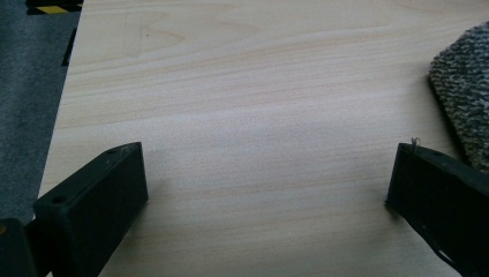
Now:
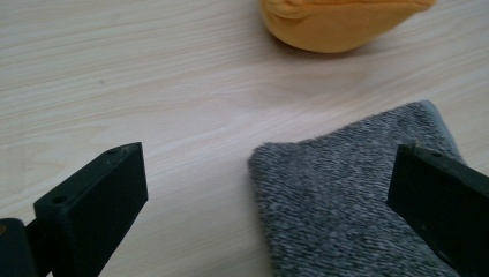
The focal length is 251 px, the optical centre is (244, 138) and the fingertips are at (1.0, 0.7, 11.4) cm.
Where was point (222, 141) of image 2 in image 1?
[383, 40]
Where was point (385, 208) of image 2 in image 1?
out of view
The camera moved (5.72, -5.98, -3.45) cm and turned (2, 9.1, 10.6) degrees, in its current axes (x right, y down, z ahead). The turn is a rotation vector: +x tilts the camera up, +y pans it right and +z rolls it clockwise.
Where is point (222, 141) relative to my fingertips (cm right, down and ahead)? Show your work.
In image 1: (383, 40)
Lens distortion: small
Without the rotation = (383, 40) rotated by (-2, -9.1, -10.6) degrees = (316, 37)
Parallax in y = 37 - 141 = -104 px
Pixels from centre = 37 - 138 = -101 px
Depth = (focal length * move down - pixels from centre * move ahead) / parallax = (251 * (-5.98) - (-101) * (-3.45)) / (-104) = (-1500.98 - 348.45) / (-104) = -1849.43 / (-104) = 17.8 cm
Right of the camera = (x - centre x) * depth / focal length = (222 - 244) * 17.8 / 251 = -1.6 cm
Down from the camera = (y - centre y) * depth / focal length = (141 - 138) * 17.8 / 251 = 0.2 cm
From the fingertips = (right, down, depth) - fingertips = (-1.6, 0.2, 17.8) - (1.0, 0.7, 11.4) = (-2.6, -0.5, 6.4) cm
Between the fingers? no
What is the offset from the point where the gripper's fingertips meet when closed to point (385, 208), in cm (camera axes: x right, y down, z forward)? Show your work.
In image 1: out of view, so can't triangulate
Depth by eye: about 15.1 cm
Right of the camera = (x - centre x) * depth / focal length = (385 - 244) * 15.1 / 251 = 8.5 cm
Down from the camera = (y - centre y) * depth / focal length = (208 - 138) * 15.1 / 251 = 4.2 cm
From the fingertips = (right, down, depth) - fingertips = (8.5, 4.2, 15.1) - (1.0, 0.7, 11.4) = (7.5, 3.5, 3.7) cm
Between the fingers? no
